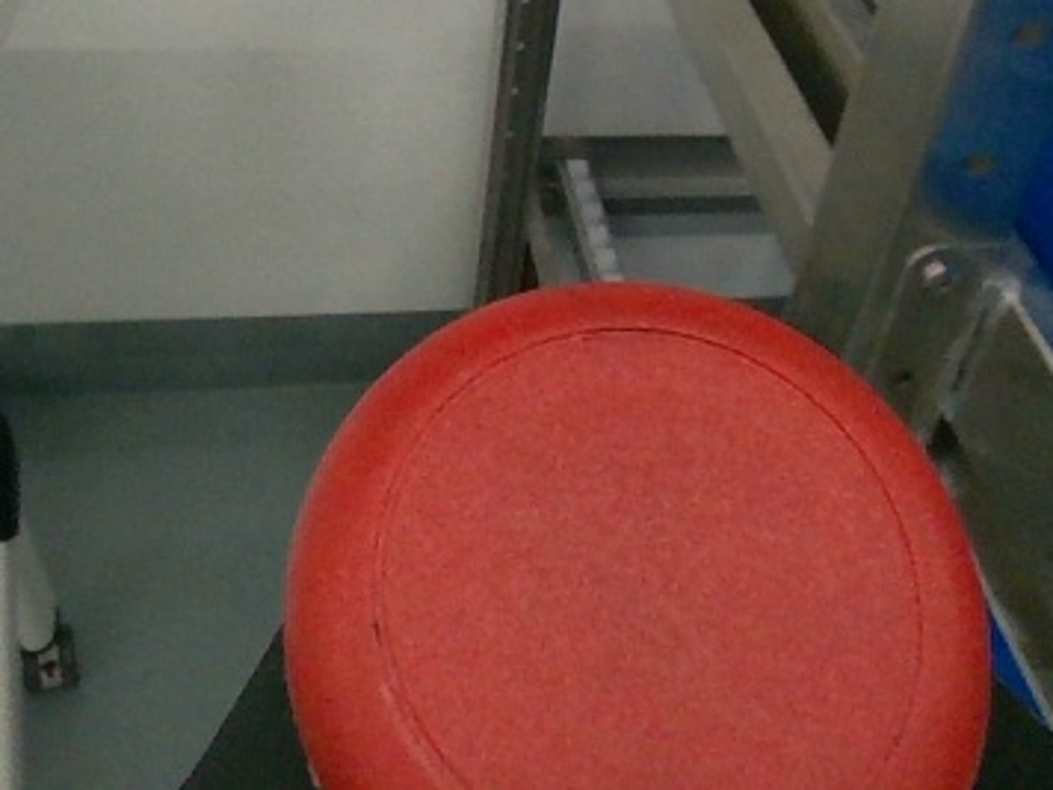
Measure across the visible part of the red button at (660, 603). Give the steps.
True size ~ 3.8 cm
Edges: (288, 603), (983, 603)
Size in the image = 983 - 288 = 695 px
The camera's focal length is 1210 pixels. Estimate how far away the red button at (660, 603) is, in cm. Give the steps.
Distance from the camera = focal length * true size / size in the image = 1210 * 3.8 / 695 = 6.6 cm
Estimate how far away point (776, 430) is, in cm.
6.8
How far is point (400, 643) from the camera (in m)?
0.062
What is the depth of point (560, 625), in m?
0.063
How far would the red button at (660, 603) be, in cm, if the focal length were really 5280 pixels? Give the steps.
Distance from the camera = focal length * true size / size in the image = 5280 * 3.8 / 695 = 28.9 cm
